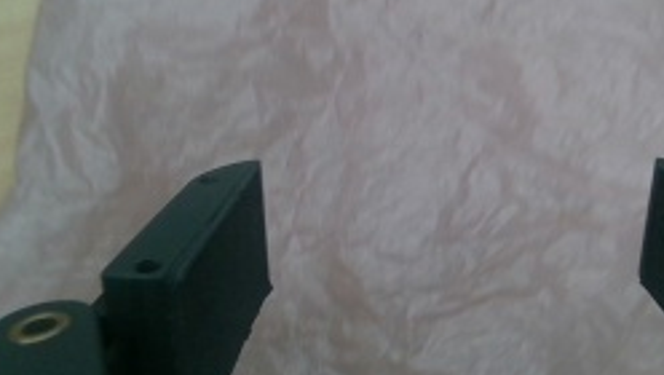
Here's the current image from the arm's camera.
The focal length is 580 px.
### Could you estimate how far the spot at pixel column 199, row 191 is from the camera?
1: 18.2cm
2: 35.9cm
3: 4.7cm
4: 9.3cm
4

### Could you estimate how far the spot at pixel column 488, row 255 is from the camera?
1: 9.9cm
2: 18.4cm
2

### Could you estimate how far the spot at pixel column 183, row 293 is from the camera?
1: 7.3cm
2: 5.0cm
1

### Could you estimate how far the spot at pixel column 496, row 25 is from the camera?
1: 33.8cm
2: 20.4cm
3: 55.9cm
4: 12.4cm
2

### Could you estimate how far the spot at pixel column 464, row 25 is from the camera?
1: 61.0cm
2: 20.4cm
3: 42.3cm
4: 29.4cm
2

